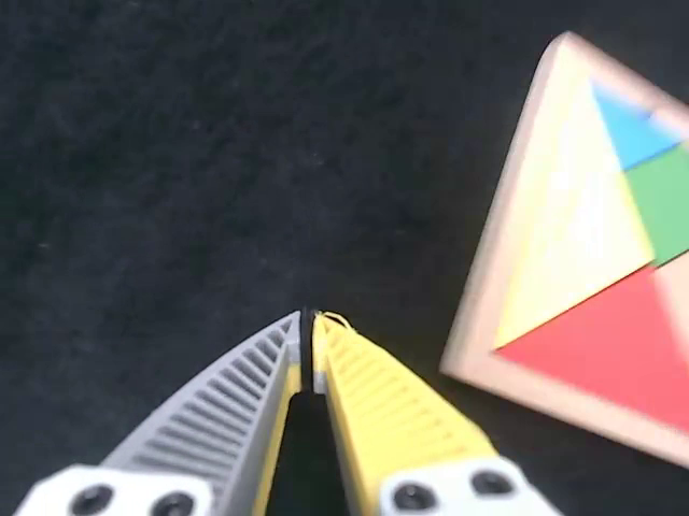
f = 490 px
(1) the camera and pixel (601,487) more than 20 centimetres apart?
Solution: No.
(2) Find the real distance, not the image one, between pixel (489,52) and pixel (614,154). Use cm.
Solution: Around 6 centimetres, point to point.
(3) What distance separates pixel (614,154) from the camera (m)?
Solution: Roughly 0.17 metres.
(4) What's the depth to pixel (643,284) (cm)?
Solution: Its depth is about 17 centimetres.
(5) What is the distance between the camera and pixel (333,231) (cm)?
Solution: 14 centimetres.
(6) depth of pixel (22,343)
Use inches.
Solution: 5 inches, roughly.
